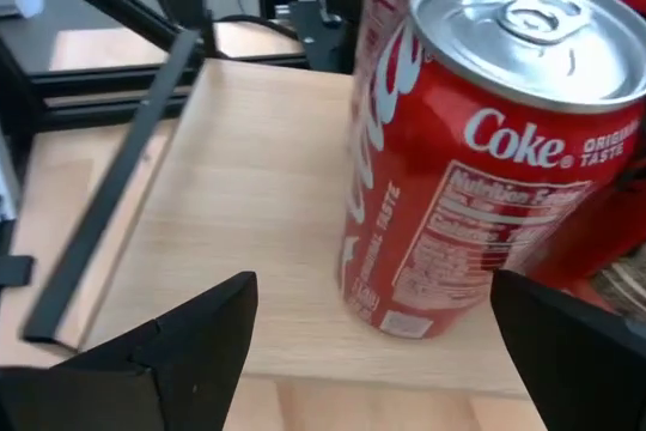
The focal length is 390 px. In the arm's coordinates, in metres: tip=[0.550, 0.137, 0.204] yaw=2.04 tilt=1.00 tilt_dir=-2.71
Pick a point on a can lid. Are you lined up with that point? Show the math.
Can lid: at (567, 55)
Where the gripper would land, going straight down: (359, 351)
Gap right in the image ≈ 0.031 m
Gap up in the image ≈ 0.024 m
Image right, in the arm's axes = (cos(yaw), sin(yaw)) = (cos(2.04), sin(2.04)) = (-0.452, 0.892)
Image up, in the arm's axes = (-sin(yaw), cos(yaw)) = (-0.892, -0.452)
Move = gap right × image right + gap up × image up = 0.031 × (-0.452, 0.892) + 0.024 × (-0.892, -0.452) = (-0.035, 0.017) m
New position = tip + move = (0.550, 0.137) + (-0.035, 0.017) = (0.515, 0.154) m
Distance to move = √((-0.035)² + 0.017²) = 0.039 m
Lined up (within 0.02 m)? 0.039 ≥ 0.02, so no
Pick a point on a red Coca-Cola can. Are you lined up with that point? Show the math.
Red Coca-Cola can: at (498, 119)
Where the gripper would land, going straight down: (359, 351)
Gap right in the image ≈ 0.018 m
Gap up in the image ≈ 0.012 m
Image right, in the arm's axes = (cos(yaw), sin(yaw)) = (cos(2.04), sin(2.04)) = (-0.452, 0.892)
Image up, in the arm's axes = (-sin(yaw), cos(yaw)) = (-0.892, -0.452)
Move = gap right × image right + gap up × image up = 0.018 × (-0.452, 0.892) + 0.012 × (-0.892, -0.452) = (-0.019, 0.011) m
New position = tip + move = (0.550, 0.137) + (-0.019, 0.011) = (0.531, 0.148) m
Distance to move = √((-0.019)² + 0.011²) = 0.022 m
Lined up (within 0.02 m)? 0.022 ≥ 0.02, so no
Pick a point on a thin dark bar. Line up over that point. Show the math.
Thin dark bar: at (38, 333)
Where the gripper would land, going straight down: (359, 351)
Gap right in the image ≈ -0.105 m
Gap up in the image ≈ -0.008 m (measured parallel to the ground, though from here the point appears above the landing spot)
Image right, in the arm's axes = (cos(yaw), sin(yaw)) = (cos(2.04), sin(2.04)) = (-0.452, 0.892)
Image up, in the arm's axes = (-sin(yaw), cos(yaw)) = (-0.892, -0.452)
Move = gap right × image right + gap up × image up = -0.105 × (-0.452, 0.892) + (-0.008) × (-0.892, -0.452) = (0.055, -0.090) m
New position = tip + move = (0.550, 0.137) + (0.055, -0.090) = (0.605, 0.047) m
Distance to move = √(0.055² + (-0.090)²) = 0.105 m
Lined up before the move (within 0.02 m)? 0.105 ≥ 0.02, so no
